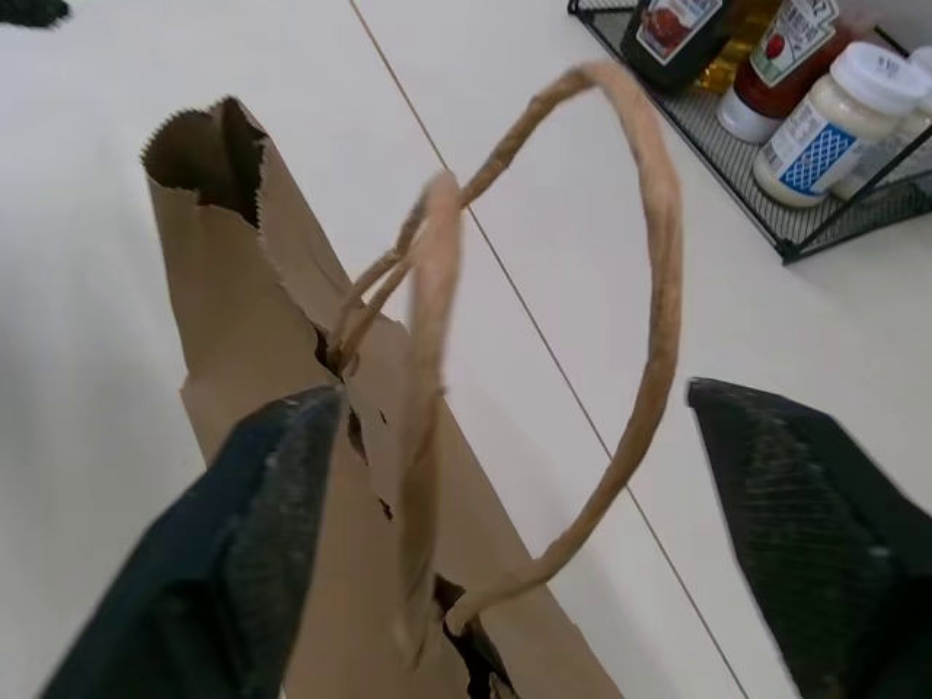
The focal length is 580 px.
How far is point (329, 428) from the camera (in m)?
0.09
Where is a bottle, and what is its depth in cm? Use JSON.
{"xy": [855, 105], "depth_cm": 35.6}
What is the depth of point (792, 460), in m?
0.07
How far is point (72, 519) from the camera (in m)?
0.22
